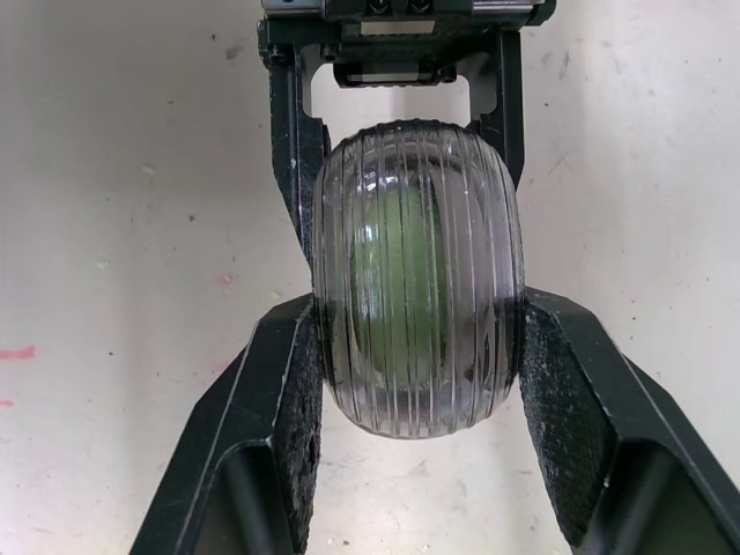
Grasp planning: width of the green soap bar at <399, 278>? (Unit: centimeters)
1.8 centimeters
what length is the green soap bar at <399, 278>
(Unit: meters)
0.038 meters
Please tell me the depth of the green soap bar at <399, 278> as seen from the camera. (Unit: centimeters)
8.5 centimeters
